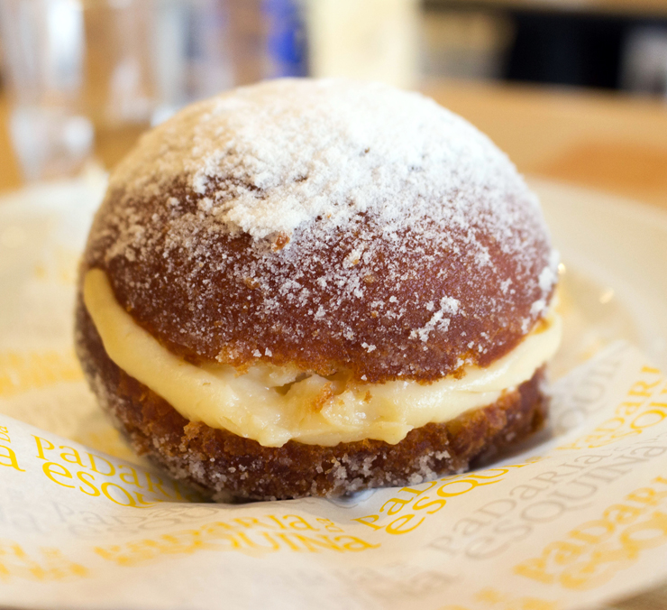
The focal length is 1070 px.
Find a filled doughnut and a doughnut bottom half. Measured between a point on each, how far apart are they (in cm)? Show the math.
Filled doughnut: at (318, 292), depth ~ 19.1 cm
Doughnut bottom half: at (296, 461), depth ~ 19.9 cm
Difference in the image plane ~ 3.1 cm
Depth difference = 19.9 - 19.1 = 0.8 cm
Straight-line distance = sqrt(difference in the image plane**2 + depth difference**2) = sqrt(3.1**2 + 0.8**2) = 3.2 cm
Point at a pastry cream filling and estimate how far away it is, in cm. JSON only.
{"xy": [300, 392], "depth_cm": 19.4}
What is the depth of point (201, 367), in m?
0.20
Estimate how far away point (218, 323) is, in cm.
19.3
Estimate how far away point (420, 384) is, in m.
0.20
